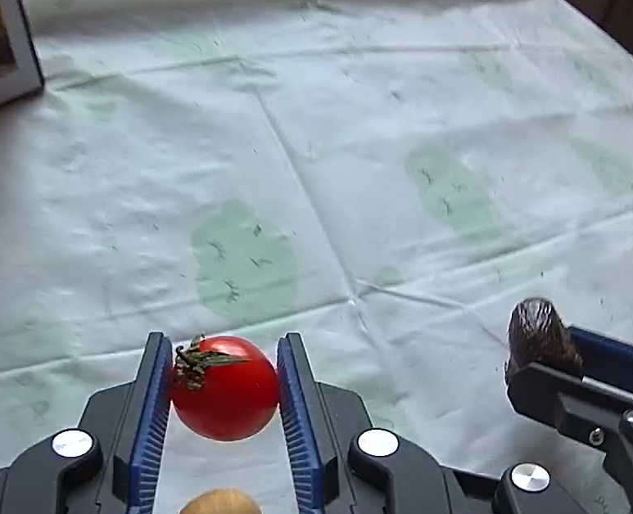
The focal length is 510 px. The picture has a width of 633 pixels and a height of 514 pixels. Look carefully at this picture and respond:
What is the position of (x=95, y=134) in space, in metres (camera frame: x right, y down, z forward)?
(-0.119, -0.066, 0.248)

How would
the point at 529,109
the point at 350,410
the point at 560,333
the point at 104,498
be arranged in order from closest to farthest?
the point at 104,498 → the point at 350,410 → the point at 560,333 → the point at 529,109

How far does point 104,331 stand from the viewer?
7.22 inches

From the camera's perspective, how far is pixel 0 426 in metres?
0.150

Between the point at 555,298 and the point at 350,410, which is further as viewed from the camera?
the point at 555,298

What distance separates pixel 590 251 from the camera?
0.258 metres

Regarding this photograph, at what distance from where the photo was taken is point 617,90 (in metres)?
0.397

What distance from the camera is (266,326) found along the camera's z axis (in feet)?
0.653

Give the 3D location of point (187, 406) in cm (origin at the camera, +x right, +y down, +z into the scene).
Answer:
(-3.1, 3.8, 11.9)

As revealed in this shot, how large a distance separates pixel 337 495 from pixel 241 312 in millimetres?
134

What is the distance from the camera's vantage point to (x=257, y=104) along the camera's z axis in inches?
11.13

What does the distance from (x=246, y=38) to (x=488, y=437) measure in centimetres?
29.0

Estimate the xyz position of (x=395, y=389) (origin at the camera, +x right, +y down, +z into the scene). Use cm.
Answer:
(3.2, 5.2, 19.2)

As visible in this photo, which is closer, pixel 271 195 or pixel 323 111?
pixel 271 195

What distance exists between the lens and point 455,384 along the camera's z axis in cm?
19.7

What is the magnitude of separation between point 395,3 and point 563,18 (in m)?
0.236

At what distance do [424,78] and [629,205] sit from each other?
16.8cm

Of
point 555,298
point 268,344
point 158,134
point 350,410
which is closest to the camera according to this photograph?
point 350,410

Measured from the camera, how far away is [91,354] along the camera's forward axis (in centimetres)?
17.6

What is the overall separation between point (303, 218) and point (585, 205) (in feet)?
0.597

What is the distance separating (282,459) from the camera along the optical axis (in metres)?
0.168

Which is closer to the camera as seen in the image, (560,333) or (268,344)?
(560,333)

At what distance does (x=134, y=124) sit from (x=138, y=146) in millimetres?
19
